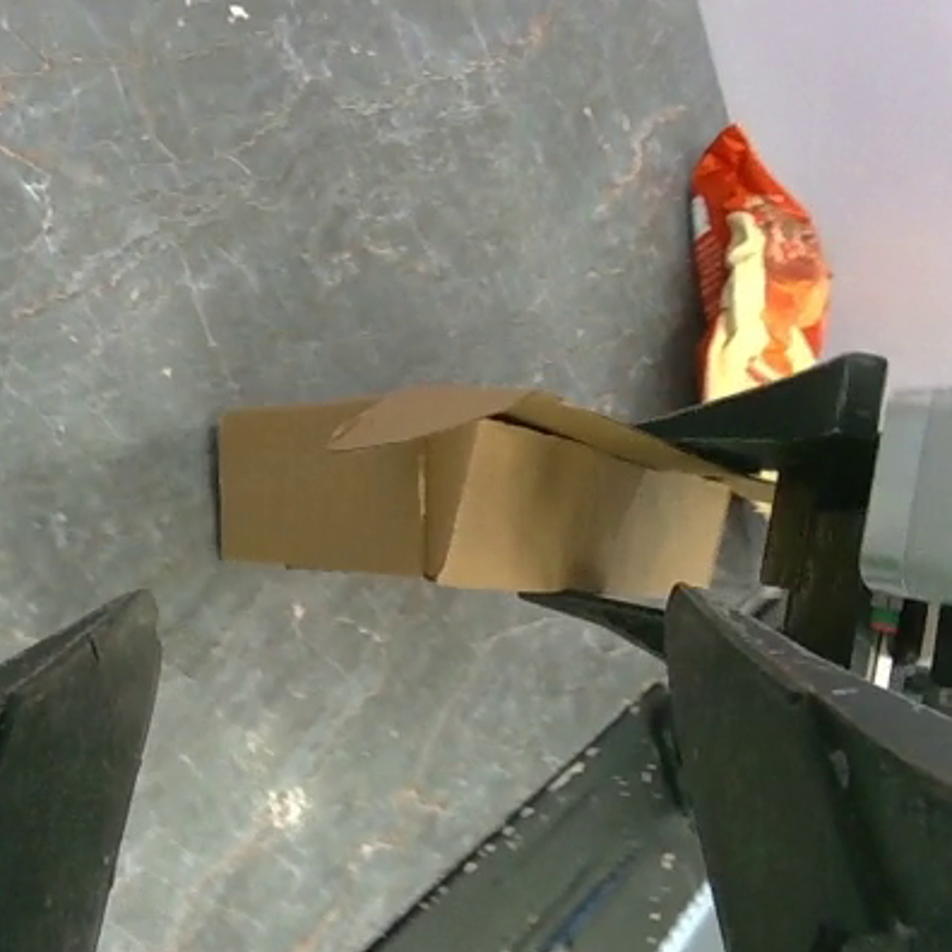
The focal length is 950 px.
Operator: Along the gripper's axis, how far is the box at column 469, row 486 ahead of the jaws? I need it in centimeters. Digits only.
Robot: 8.6
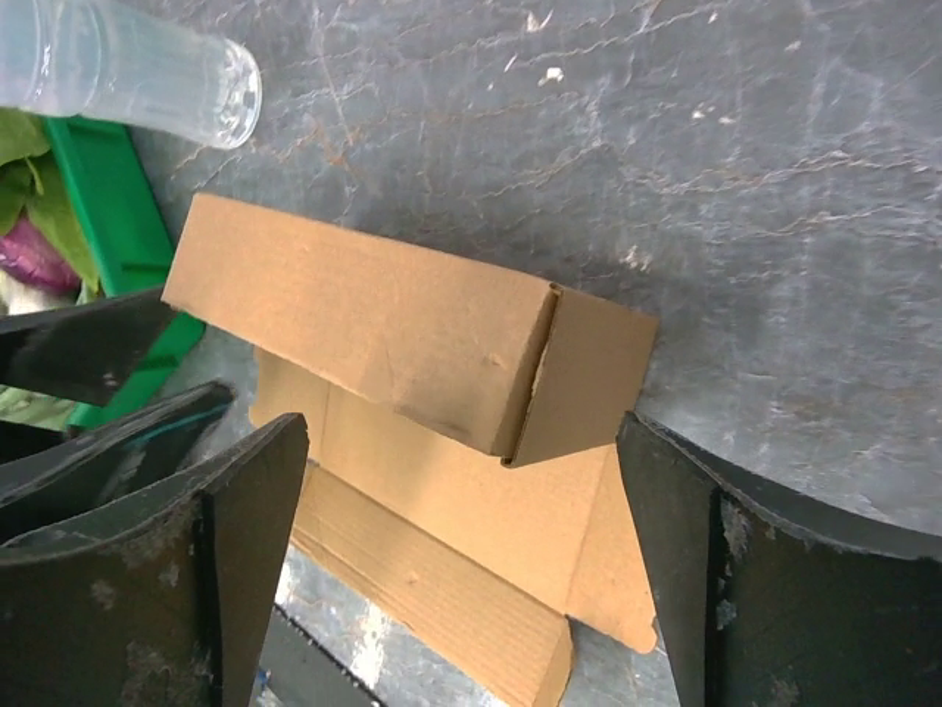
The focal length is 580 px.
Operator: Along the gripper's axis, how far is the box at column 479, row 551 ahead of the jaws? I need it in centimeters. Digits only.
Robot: 2.6
